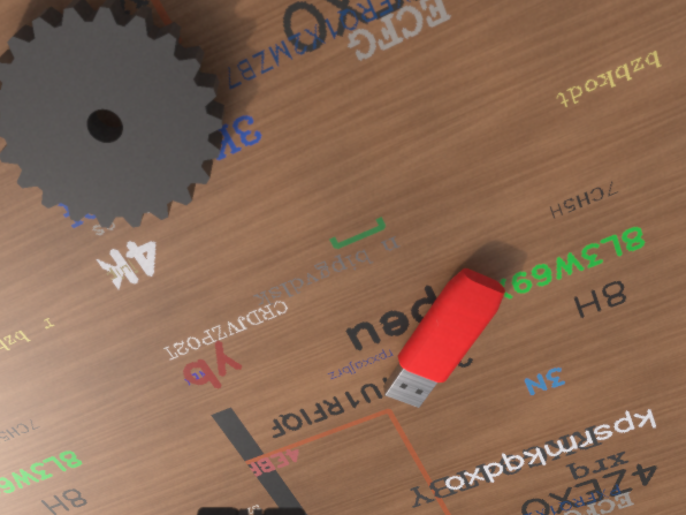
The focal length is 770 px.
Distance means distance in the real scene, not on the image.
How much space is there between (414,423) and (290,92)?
0.115m

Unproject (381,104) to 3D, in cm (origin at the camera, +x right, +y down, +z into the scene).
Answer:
(0.9, -3.7, 19.0)

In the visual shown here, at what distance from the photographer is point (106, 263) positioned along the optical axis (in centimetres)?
20.9

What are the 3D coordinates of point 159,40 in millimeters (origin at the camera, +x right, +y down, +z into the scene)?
(-40, -48, 169)

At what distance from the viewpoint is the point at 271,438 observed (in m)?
0.246

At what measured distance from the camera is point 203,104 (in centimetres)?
17.7

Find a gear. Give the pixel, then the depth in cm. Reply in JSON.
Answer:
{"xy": [122, 82], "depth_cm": 17.3}

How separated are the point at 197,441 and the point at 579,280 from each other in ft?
0.415

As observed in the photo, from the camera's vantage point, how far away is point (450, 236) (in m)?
0.211

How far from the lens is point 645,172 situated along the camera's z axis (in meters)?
0.205

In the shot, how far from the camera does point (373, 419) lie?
0.802 ft

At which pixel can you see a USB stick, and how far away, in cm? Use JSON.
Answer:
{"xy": [444, 335], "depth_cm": 21.9}

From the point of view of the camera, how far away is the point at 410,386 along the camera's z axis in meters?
0.230

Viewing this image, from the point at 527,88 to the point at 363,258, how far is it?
0.201ft

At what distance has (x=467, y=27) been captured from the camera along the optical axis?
18.2cm

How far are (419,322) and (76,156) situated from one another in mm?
105
